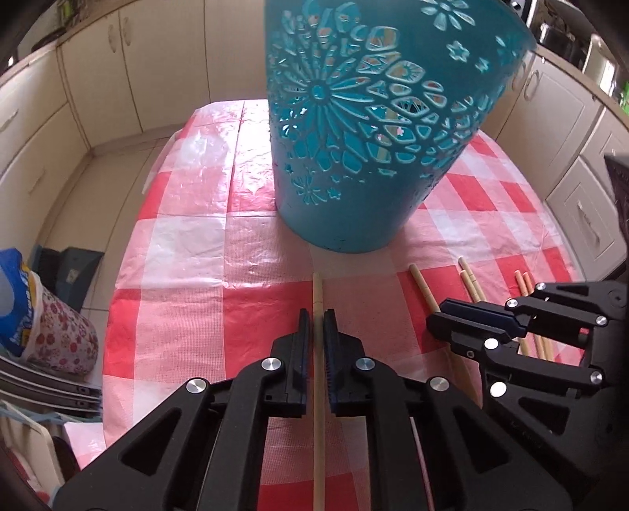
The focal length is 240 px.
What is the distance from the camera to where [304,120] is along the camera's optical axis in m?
0.089

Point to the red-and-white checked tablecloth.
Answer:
(188, 275)

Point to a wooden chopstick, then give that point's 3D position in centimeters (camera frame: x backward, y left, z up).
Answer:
(317, 286), at (-14.2, -0.3, -1.8)

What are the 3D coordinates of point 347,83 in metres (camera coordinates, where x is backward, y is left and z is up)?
(-0.066, -0.012, 0.057)

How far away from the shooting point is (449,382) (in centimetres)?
6.3

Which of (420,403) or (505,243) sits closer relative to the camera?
(420,403)

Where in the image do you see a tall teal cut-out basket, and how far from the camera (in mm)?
[354, 137], 84 mm

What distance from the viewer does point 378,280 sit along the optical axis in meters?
0.150

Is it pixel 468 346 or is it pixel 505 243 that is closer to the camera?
pixel 468 346

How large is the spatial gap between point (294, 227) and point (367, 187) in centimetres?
6.5

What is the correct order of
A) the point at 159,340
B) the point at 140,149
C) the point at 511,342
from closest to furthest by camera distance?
the point at 511,342 < the point at 159,340 < the point at 140,149

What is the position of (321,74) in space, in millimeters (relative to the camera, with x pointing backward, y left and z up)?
(-67, -3, 63)

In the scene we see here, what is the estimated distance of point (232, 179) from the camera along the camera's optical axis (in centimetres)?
18.1

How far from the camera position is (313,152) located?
10.0 cm

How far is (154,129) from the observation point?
84.0 cm

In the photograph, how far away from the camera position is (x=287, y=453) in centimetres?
8.9

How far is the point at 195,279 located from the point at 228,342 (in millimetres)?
44

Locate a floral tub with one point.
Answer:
(59, 334)

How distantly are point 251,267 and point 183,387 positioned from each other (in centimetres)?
8.8

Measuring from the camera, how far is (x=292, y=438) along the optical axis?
94 mm
